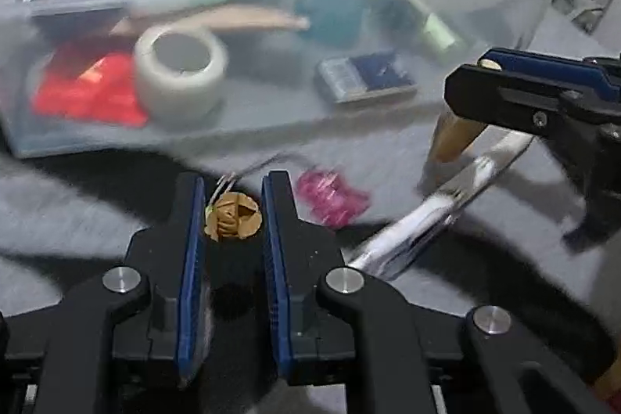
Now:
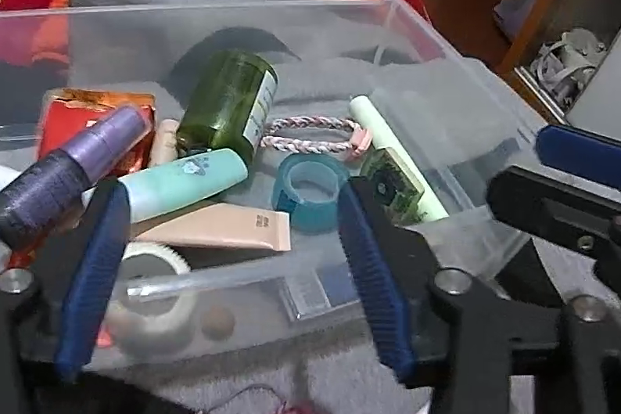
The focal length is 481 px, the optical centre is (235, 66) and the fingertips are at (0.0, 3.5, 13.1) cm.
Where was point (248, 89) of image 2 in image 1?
out of view
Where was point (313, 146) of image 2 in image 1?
out of view
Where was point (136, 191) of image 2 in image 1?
out of view
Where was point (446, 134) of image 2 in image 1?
out of view
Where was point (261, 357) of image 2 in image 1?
[287, 135]
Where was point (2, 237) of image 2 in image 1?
[49, 33]
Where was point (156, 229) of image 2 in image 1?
[190, 18]
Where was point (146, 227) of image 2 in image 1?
[181, 15]
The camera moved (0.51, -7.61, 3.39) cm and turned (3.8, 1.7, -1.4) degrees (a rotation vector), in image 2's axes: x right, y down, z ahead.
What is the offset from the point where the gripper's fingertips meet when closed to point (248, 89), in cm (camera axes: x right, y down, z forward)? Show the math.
In image 1: out of view, so can't triangulate
Depth by eye ~ 24.1 cm
Right of the camera = (x - centre x) * depth / focal length = (248 - 235) * 24.1 / 481 = 0.7 cm
Down from the camera = (y - centre y) * depth / focal length = (89 - 66) * 24.1 / 481 = 1.2 cm
Offset = (right, down, depth) - fingertips = (0.7, 1.2, 24.1) - (0.0, 3.5, 13.1) = (0.7, -2.3, 11.0) cm
Between the fingers? no
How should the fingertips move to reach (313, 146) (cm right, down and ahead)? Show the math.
In image 1: out of view, so can't triangulate
Depth by eye ~ 24.5 cm
Right of the camera = (x - centre x) * depth / focal length = (313 - 235) * 24.5 / 481 = 4.0 cm
Down from the camera = (y - centre y) * depth / focal length = (146 - 66) * 24.5 / 481 = 4.1 cm
Offset = (right, down, depth) - fingertips = (4.0, 4.1, 24.5) - (0.0, 3.5, 13.1) = (4.0, 0.6, 11.4) cm
Between the fingers? no
